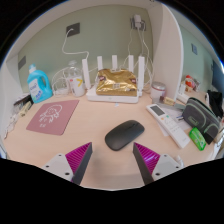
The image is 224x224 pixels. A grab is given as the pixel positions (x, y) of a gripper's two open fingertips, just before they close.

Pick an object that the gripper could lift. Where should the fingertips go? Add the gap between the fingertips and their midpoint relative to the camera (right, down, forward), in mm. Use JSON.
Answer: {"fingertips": [[115, 126], [134, 144]], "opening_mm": 79, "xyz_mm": [33, 61, 225]}

